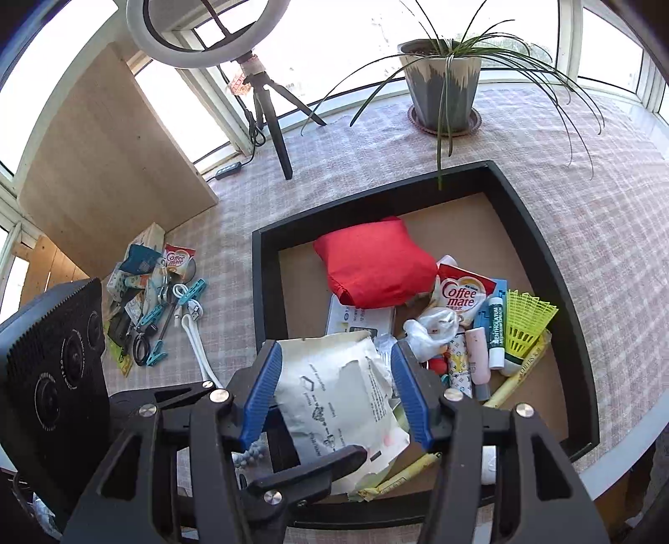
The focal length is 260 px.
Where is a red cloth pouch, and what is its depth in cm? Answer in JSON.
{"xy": [375, 265], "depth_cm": 23.2}
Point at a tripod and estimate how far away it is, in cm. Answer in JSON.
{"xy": [251, 67], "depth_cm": 26.5}
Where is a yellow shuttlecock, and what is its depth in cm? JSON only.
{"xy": [528, 314], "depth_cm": 18.2}
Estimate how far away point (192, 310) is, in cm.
34.6
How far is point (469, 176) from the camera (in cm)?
26.9
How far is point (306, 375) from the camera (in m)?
0.12
